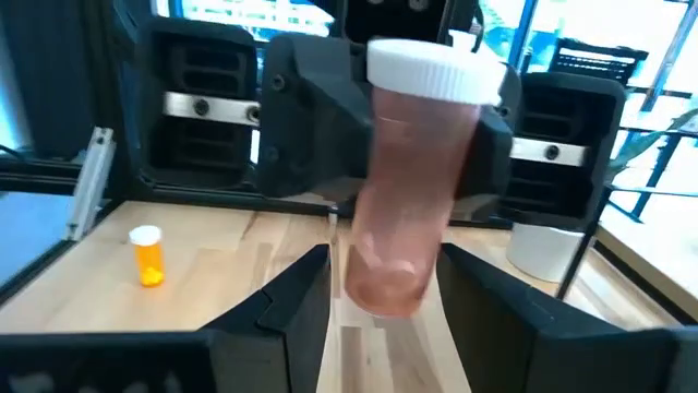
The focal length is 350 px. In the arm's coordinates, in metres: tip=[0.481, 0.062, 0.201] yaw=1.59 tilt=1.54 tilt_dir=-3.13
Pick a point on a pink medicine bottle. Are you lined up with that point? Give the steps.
Pink medicine bottle: pixel (434, 81)
Spot straight below the gripper: (390, 257)
Gap right in the picture ≈ 0.004 m
Gap up in the picture ≈ 0.006 m
Picture right, in the arm's axes = (cos(yaw), sin(yaw)) = (cos(1.59), sin(1.59)) = (-0.019, 1.000)
Picture up, in the arm's axes = (-sin(yaw), cos(yaw)) = (-1.000, -0.019)
Move = gap right × picture right + gap up × picture up = 0.004 × (-0.019, 1.000) + 0.006 × (-1.000, -0.019) = (-0.006, 0.004) m
New position = tip + move = (0.481, 0.062) + (-0.006, 0.004) = (0.475, 0.066) m
Distance to move = √((-0.006)² + 0.004²) = 0.007 m
Lined up (within 0.02 m)? 0.007 < 0.02, so yes
